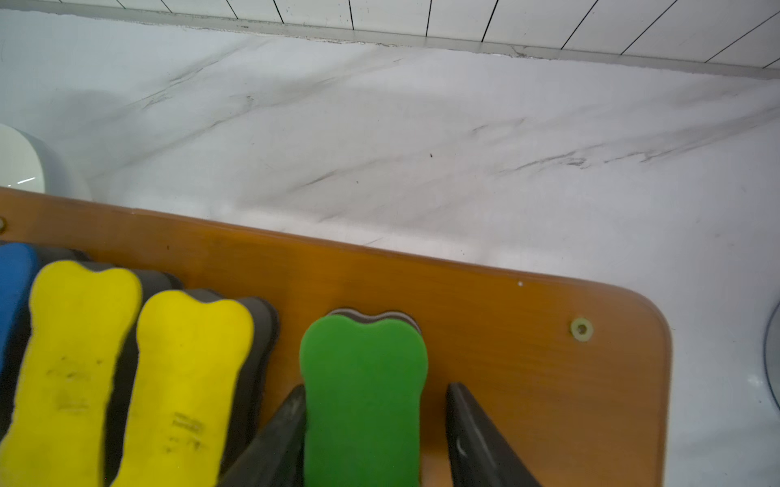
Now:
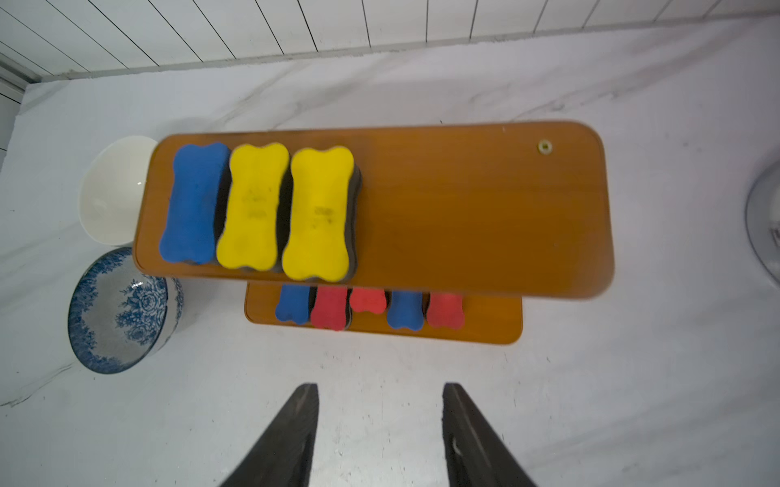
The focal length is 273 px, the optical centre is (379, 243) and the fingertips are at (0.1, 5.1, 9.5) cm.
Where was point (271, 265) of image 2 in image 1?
out of view
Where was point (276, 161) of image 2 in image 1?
[115, 306]
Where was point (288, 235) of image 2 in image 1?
[119, 460]
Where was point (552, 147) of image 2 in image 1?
[593, 331]
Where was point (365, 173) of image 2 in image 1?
[284, 317]
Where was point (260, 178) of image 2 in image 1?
[82, 337]
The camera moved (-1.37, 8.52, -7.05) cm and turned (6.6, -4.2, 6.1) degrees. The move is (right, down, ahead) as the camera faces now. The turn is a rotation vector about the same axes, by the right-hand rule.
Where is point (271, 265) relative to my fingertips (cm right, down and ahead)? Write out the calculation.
Match in image 1: out of view, so can't triangulate
Depth by eye ≈ 15.1 cm
Right of the camera = (x − centre x) × depth ÷ focal length = (271 − 379) × 15.1 ÷ 273 = -6.0 cm
Down from the camera = (y − centre y) × depth ÷ focal length = (265 − 243) × 15.1 ÷ 273 = 1.2 cm
From the fingertips = (right, down, depth) − fingertips = (-6.0, 1.2, 15.1) − (0.1, 5.1, 9.5) = (-6.1, -3.9, 5.6) cm
Would closing now pinch that exact spot? no
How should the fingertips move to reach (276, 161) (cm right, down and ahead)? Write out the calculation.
Match in image 1: (115, 306)
Lens distortion: small
Corrected for the turn = (115, 306) rotated by (-6.6, 4.2, -6.1) degrees = (152, 361)
Parallax in y = 361 − 161 = 200 px
Pixels from centre = 361 − 243 = 118 px
Depth = (focal length × move down − pixels from centre × move ahead) ÷ parallax = (273 × 8.52 − 118 × (-7.05)) ÷ 200 = (2325.96 − (-831.9)) ÷ 200 = 3157.86 ÷ 200 = 15.8 cm
Right of the camera ≈ -6.0 cm
Down from the camera ≈ -4.5 cm
From the fingertips = (right, down, depth) − fingertips = (-6.0, -4.5, 15.8) − (0.1, 5.1, 9.5) = (-6.1, -9.6, 6.3) cm
Would closing now pinch that exact spot? no
